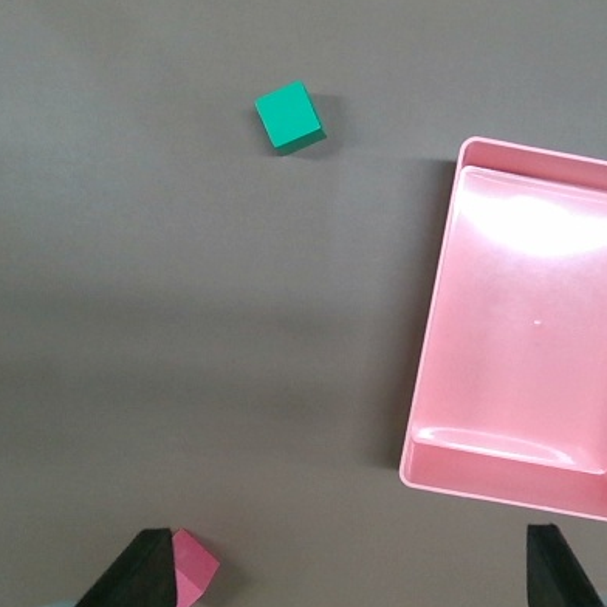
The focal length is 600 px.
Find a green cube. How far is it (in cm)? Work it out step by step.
Pixel: (288, 116)
Edges: (277, 91), (303, 147)
Apparent span = √((303 - 277)² + (147 - 91)²) = 62 px
Actual span ≈ 5.7 cm
Distance = focal length × actual span / apparent span = 600 × 5.7 / 62 = 55.2 cm
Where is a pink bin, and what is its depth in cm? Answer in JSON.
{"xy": [578, 260], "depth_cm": 62.2}
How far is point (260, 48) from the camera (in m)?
0.604
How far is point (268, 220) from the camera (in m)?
0.628
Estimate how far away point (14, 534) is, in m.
0.685
